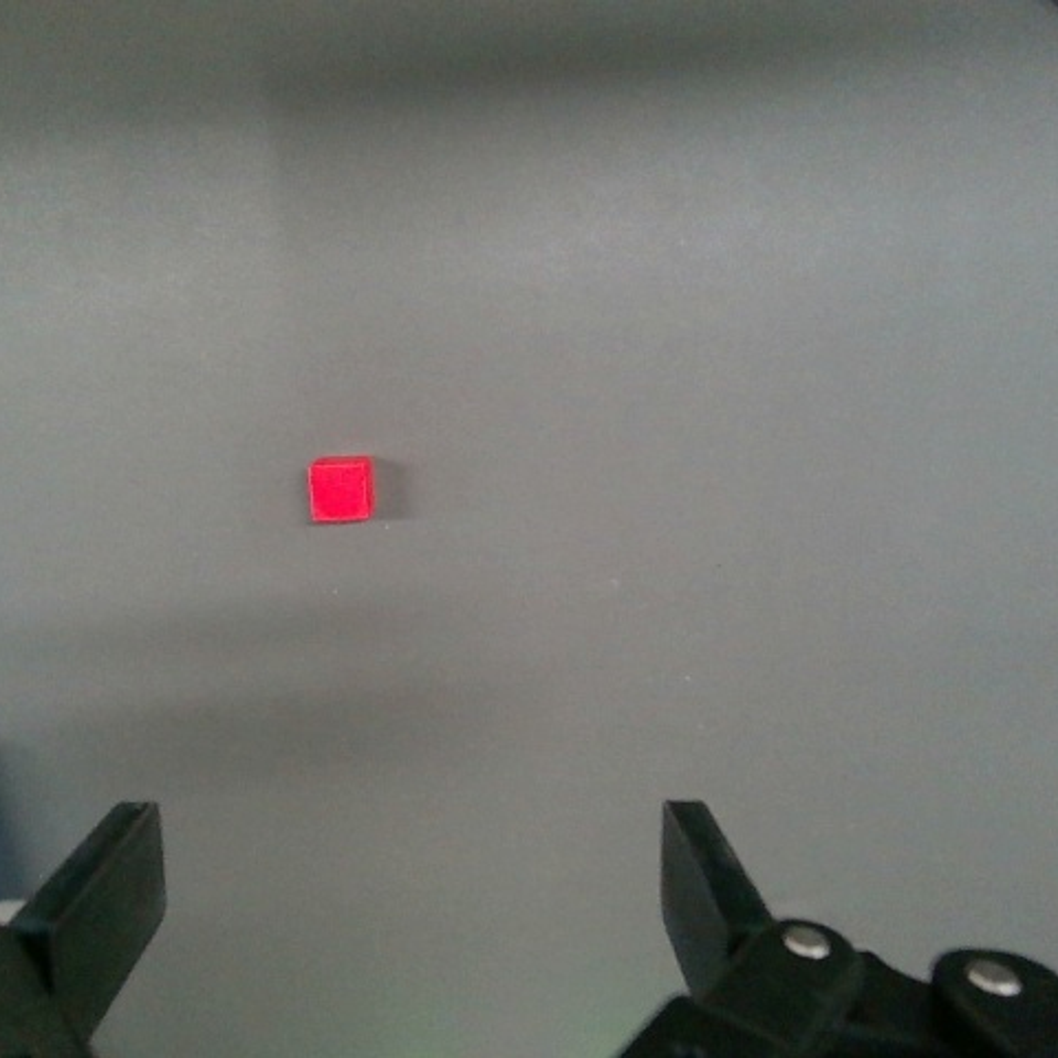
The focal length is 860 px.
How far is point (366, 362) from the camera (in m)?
0.559
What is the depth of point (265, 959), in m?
0.645
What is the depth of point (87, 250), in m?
0.546
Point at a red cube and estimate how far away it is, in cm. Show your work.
Position in the image: (340, 479)
Edge pixels: (309, 488), (373, 488)
Apparent span = 373 - 309 = 64 px
Actual span ≈ 4.2 cm
Distance from the camera = focal length · actual span / apparent span = 860 · 4.2 / 64 = 56.4 cm
